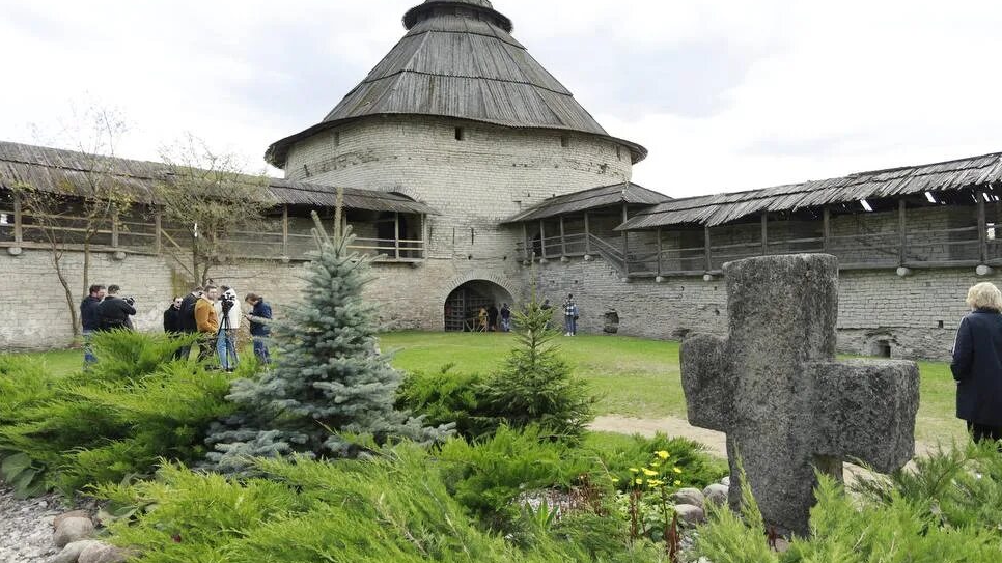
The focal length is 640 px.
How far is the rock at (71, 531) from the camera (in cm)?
326.6
